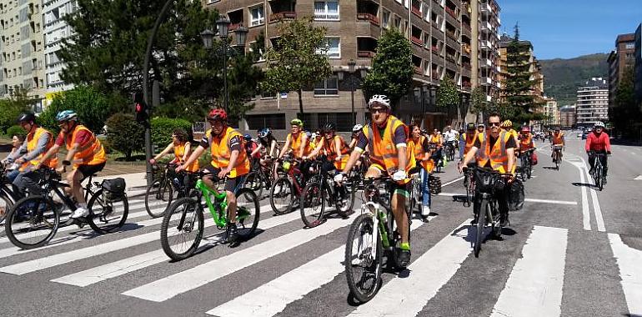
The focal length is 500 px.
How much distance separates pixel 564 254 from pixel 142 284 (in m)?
5.27

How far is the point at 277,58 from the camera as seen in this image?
30.2m

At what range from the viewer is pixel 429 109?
5603 centimetres

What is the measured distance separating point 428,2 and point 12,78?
207 ft

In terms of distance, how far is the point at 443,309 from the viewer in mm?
4578

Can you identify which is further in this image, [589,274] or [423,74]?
[423,74]

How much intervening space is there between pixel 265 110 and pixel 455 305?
38.3 metres

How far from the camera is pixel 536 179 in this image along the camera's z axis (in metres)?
16.6

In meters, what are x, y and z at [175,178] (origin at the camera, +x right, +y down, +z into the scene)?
(-2.94, 0.40, 10.10)

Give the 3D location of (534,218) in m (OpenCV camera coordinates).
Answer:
(3.97, 1.12, 9.27)

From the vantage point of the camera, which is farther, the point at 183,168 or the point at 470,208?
the point at 470,208

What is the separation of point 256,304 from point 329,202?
4.55 metres

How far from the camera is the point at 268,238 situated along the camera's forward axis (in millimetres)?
7613

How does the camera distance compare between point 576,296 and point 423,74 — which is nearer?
point 576,296

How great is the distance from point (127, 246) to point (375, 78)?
3203cm

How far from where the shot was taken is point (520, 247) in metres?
7.00

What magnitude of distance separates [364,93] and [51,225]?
3488 cm

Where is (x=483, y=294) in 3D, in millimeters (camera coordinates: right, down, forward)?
(1623, 1356, 4996)

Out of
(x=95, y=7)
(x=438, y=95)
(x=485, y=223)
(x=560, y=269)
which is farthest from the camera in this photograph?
(x=438, y=95)

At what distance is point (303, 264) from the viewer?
19.9 feet

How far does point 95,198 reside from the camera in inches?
312

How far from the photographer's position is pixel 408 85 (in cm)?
3925

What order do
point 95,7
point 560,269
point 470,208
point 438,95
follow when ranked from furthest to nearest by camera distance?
point 438,95 > point 95,7 > point 470,208 > point 560,269
